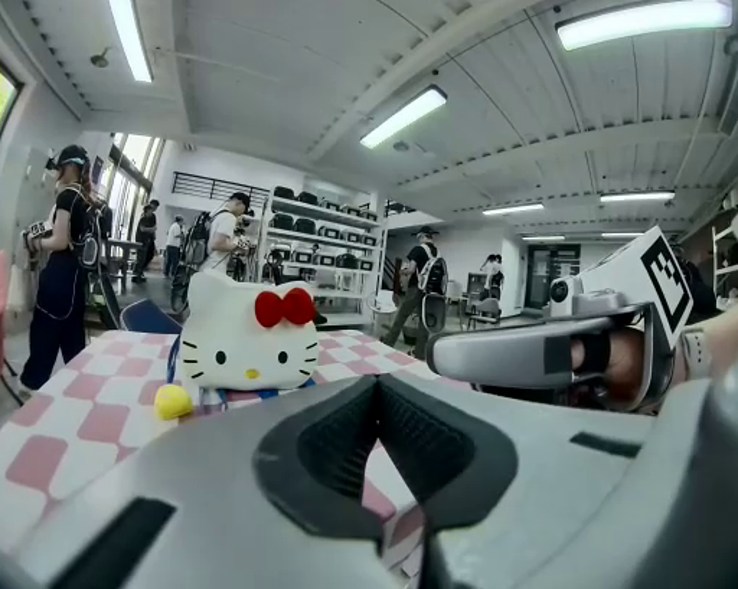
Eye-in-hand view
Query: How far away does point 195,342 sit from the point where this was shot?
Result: 30 cm
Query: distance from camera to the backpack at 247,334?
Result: 34 cm
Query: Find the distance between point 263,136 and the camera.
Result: 265 cm
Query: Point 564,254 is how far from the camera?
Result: 513 cm
